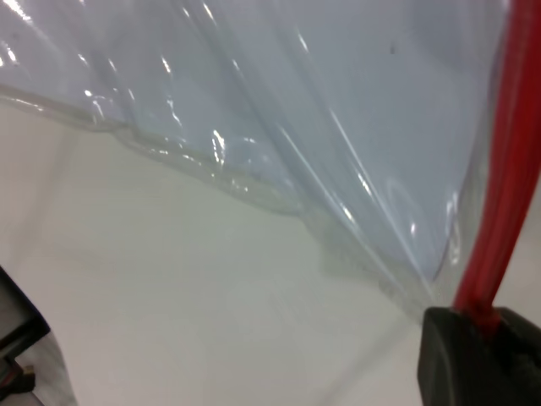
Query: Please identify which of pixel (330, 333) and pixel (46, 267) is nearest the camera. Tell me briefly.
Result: Pixel (330, 333) is in front.
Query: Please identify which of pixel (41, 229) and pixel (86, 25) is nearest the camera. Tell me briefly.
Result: Pixel (86, 25) is in front.
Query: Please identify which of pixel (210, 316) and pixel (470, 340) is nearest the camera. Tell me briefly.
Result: Pixel (470, 340) is in front.
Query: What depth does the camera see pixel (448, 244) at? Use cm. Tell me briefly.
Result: I'd estimate 16.2 cm.
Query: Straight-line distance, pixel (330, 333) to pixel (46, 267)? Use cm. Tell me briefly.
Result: I get 12.8 cm.
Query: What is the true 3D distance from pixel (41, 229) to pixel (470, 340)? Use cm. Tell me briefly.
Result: It comes to 18.1 cm.
